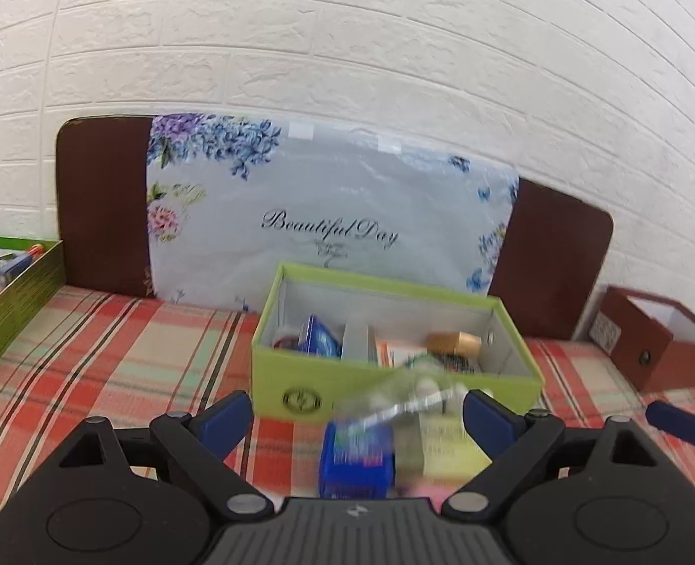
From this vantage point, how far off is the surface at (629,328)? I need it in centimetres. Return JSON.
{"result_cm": 49.0}
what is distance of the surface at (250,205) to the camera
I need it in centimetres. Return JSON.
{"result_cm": 44.2}
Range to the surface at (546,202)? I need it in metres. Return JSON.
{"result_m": 0.471}
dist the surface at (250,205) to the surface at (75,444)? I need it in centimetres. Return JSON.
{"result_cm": 39.9}
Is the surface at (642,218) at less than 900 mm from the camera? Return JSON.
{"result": true}
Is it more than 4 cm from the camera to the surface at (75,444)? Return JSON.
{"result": true}
